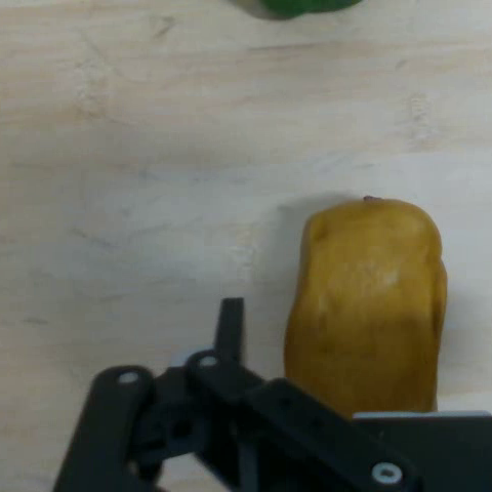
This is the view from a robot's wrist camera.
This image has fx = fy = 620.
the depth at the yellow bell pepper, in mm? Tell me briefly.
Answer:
Roughly 198 mm.
